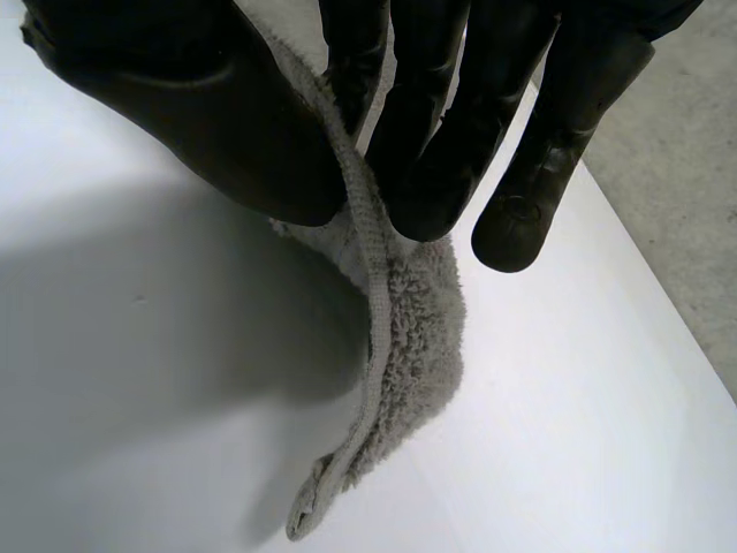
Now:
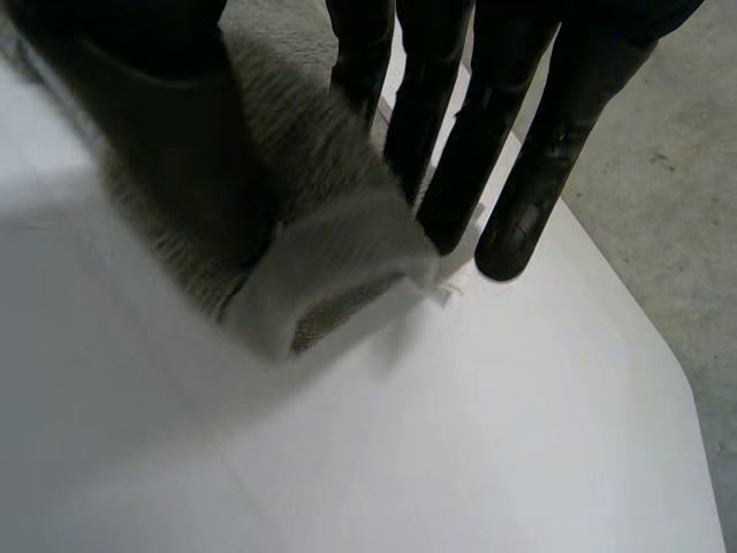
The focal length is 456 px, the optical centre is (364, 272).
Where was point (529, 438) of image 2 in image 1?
[593, 466]
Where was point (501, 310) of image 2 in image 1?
[577, 359]
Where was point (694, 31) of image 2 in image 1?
out of view
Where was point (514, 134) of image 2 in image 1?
[594, 180]
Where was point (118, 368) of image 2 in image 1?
[361, 398]
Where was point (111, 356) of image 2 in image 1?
[357, 391]
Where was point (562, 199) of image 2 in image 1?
[635, 244]
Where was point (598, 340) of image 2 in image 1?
[657, 386]
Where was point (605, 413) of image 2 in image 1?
[658, 452]
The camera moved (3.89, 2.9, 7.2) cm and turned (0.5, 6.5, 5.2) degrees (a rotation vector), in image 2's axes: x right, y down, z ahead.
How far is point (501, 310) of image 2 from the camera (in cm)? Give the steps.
Same point in image 1: (577, 359)
Lens distortion: small
Without the rotation = (577, 359) rotated by (-0.5, -6.5, -5.2) degrees = (524, 343)
Parallax in y = 343 - 310 = 33 px
Pixels from centre = 343 - 272 = 71 px
Depth = (focal length * move down - pixels from centre * move ahead) / parallax = (456 * 2.9 - 71 * 7.2) / 33 = (1322.4 - 511.2) / 33 = 811.2 / 33 = 24.6 cm
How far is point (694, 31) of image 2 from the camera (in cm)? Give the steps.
Same point in image 1: out of view, so can't triangulate
Depth ~ 45.3 cm
